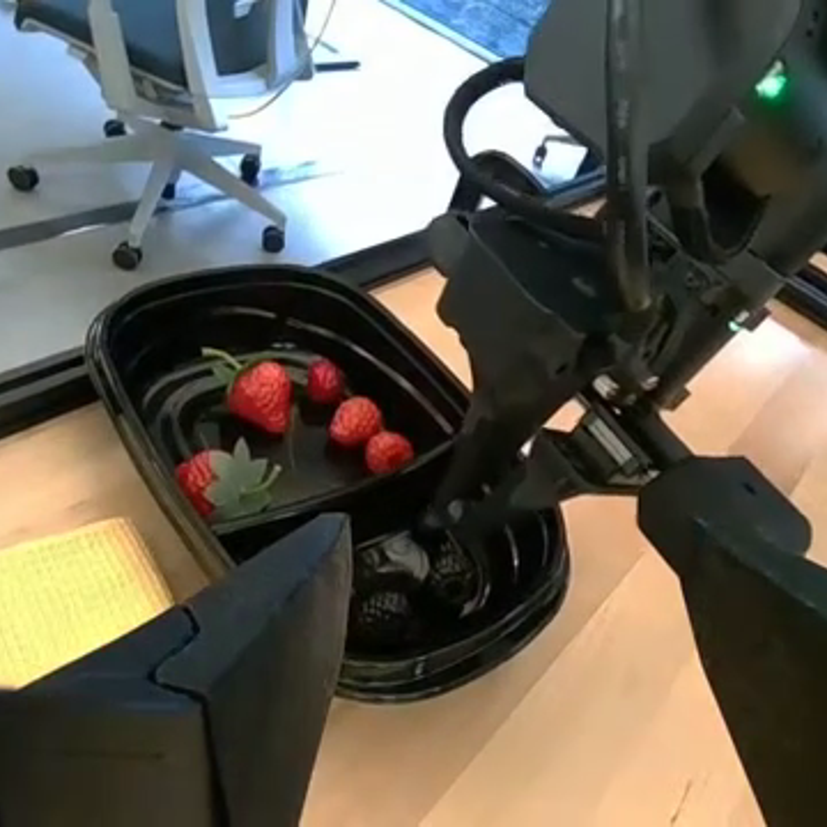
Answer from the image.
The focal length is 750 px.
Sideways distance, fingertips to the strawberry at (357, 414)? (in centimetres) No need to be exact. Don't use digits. five centimetres left
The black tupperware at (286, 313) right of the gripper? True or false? false
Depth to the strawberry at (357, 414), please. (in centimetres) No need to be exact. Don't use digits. thirty-eight centimetres
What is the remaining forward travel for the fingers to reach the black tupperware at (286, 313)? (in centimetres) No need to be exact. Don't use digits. thirty centimetres
